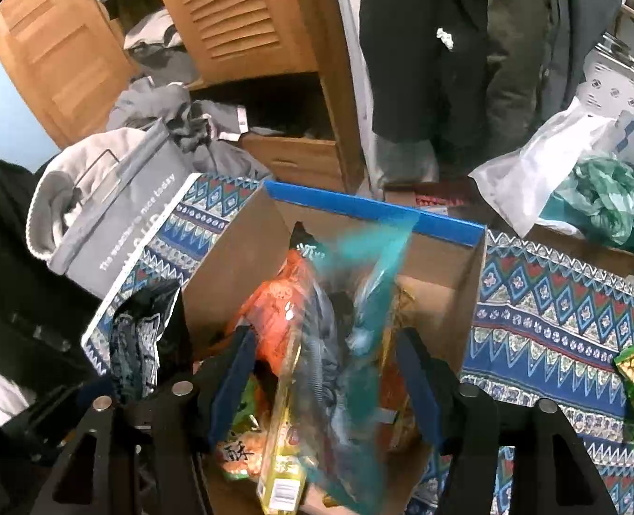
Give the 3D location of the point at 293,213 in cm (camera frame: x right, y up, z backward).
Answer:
(-2.6, 4.8, -30.9)

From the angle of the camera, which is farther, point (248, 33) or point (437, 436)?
point (248, 33)

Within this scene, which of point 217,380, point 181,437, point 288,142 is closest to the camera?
point 181,437

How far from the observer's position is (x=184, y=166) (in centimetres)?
52.1

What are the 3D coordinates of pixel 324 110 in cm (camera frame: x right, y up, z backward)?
(1.9, 44.0, -78.4)

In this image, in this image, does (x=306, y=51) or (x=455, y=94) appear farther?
(x=306, y=51)

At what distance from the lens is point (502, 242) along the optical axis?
28.4 cm

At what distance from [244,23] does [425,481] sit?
82.4 cm

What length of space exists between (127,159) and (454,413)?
558 millimetres

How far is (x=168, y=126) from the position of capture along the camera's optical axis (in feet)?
2.23

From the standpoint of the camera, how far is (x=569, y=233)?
1.034 ft

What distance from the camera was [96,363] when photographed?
340 mm

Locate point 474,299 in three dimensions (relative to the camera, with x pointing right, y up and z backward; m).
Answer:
(0.104, -0.028, -0.170)

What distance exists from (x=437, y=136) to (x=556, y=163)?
226 mm

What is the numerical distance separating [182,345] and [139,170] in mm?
445

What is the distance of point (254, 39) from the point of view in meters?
0.51

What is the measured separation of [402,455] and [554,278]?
0.822ft

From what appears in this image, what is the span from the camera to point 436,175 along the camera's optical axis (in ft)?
2.37

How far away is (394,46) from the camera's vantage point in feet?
1.17

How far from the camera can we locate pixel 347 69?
58.7cm

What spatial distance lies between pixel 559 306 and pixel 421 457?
0.770ft

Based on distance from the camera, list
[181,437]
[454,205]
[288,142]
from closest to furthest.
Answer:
1. [181,437]
2. [454,205]
3. [288,142]

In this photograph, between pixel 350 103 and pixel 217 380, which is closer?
pixel 217 380
